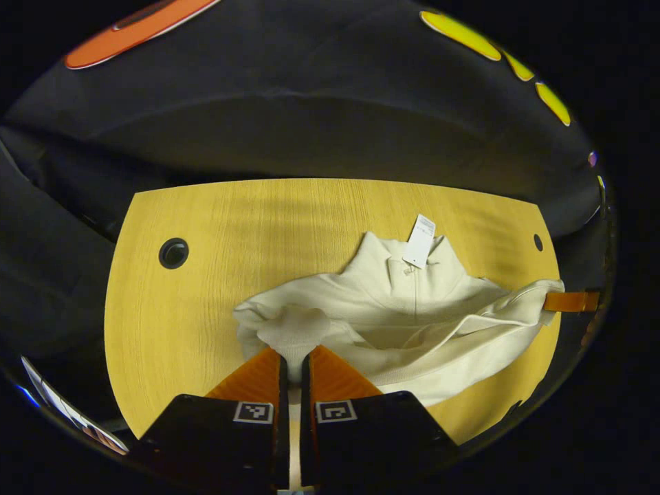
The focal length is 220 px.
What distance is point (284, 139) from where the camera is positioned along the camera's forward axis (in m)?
0.318

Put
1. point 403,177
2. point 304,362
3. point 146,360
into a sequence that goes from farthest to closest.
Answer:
point 403,177
point 146,360
point 304,362

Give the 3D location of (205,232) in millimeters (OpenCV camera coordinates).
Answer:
(-209, -30, 328)

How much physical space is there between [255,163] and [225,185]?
7.8cm

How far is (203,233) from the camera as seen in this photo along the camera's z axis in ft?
1.074

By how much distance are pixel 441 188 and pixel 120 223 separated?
3.228ft

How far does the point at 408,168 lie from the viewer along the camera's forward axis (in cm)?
39.3

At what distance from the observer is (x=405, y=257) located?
1.115ft

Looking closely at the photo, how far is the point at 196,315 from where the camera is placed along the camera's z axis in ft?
0.882

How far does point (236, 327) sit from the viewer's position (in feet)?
0.890

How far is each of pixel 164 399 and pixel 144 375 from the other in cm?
6.1

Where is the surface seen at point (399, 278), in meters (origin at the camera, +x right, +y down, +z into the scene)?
(0.107, 0.052, 0.325)

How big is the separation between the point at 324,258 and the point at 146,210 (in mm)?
400

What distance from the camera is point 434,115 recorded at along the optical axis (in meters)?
0.269

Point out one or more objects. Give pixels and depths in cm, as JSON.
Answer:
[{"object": "yellow wooden table", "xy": [188, 309], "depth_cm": 27.0}, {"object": "white tag", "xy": [423, 240], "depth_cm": 35.9}, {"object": "cream sweatshirt", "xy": [442, 302], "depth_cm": 31.8}]

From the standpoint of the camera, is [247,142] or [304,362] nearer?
[304,362]

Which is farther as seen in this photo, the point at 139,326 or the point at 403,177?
the point at 403,177

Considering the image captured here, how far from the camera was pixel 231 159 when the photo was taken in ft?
1.129
